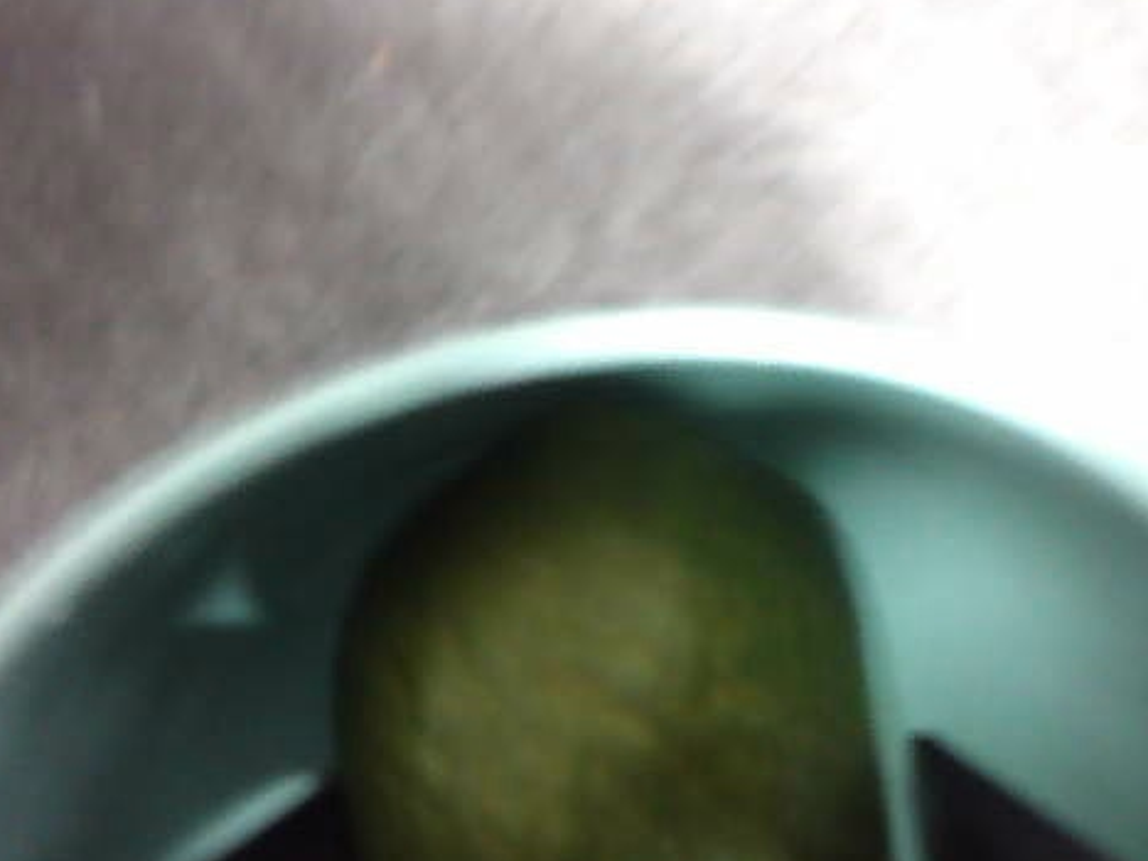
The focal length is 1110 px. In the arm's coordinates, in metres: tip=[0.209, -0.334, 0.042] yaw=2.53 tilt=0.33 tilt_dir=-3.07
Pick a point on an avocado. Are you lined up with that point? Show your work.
Avocado: pixel (613, 746)
Spot straight below the gripper: (667, 769)
Gap right in the image ~ -0.013 m
Gap up in the image ~ 0.014 m
Image right, in the arm's axes = (cos(yaw), sin(yaw)) = (cos(2.53), sin(2.53)) = (-0.819, 0.574)
Image up, in the arm's axes = (-sin(yaw), cos(yaw)) = (-0.574, -0.819)
Move = gap right * image right + gap up * image up = -0.013 * (-0.819, 0.574) + 0.014 * (-0.574, -0.819) = (0.003, -0.019) m
Goal = tip + move = (0.209, -0.334) + (0.003, -0.019) = (0.212, -0.353) m
Distance to move = sqrt(0.003**2 + (-0.019)**2) = 0.019 m
Lined up (within 0.02 m)? 0.019 < 0.02, so yes
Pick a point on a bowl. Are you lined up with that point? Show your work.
Bowl: pixel (1082, 574)
Spot straight below the gripper: (667, 769)
Gap right in the image ~ 0.066 m
Gap up in the image ~ 0.013 m
Image right, in the arm's axes = (cos(yaw), sin(yaw)) = (cos(2.53), sin(2.53)) = (-0.819, 0.574)
Image up, in the arm's axes = (-sin(yaw), cos(yaw)) = (-0.574, -0.819)
Move = gap right * image right + gap up * image up = 0.066 * (-0.819, 0.574) + 0.013 * (-0.574, -0.819) = (-0.062, 0.027) m
Goal = tip + move = (0.209, -0.334) + (-0.062, 0.027) = (0.147, -0.307) m
Distance to move = sqrt((-0.062)**2 + 0.027**2) = 0.068 m
Lined up (within 0.02 m)? 0.068 >= 0.02, so no
